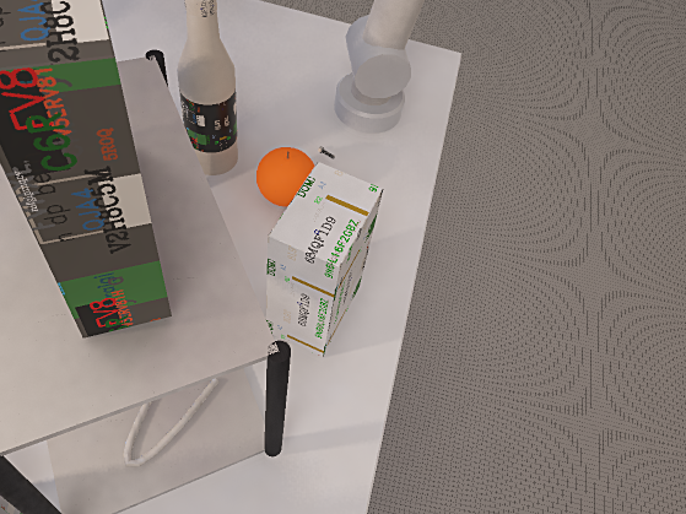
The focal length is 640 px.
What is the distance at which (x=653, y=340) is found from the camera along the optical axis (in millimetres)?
1679

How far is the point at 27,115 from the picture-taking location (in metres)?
0.275

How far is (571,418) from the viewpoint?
1.533m

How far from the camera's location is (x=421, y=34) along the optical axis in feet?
7.536

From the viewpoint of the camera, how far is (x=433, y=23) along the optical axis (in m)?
2.343

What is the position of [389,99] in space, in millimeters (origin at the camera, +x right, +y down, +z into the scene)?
(62, -208, 842)

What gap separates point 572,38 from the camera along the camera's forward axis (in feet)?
7.851

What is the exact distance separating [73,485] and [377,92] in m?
0.534

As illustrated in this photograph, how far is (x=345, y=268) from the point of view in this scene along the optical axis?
557mm

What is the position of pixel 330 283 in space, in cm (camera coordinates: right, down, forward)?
(-1.0, 2.3, 55.0)

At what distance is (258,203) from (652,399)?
1.266m

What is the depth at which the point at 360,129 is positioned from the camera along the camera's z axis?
0.844 meters

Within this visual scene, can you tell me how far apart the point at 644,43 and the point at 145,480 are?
2517 mm

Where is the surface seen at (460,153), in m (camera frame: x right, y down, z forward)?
(0.369, -0.323, 1.984)

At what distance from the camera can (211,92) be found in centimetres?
67.6
